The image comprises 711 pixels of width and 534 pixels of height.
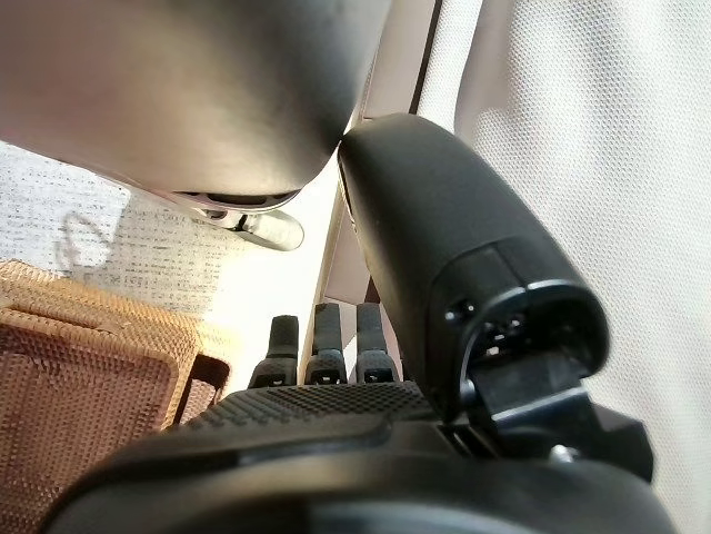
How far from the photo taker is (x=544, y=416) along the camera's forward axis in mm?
50

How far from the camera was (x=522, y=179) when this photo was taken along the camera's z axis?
0.892 feet

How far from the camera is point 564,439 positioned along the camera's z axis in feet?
0.16

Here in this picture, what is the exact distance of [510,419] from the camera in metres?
0.05

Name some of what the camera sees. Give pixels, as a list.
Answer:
- woven brown basket (78, 378)
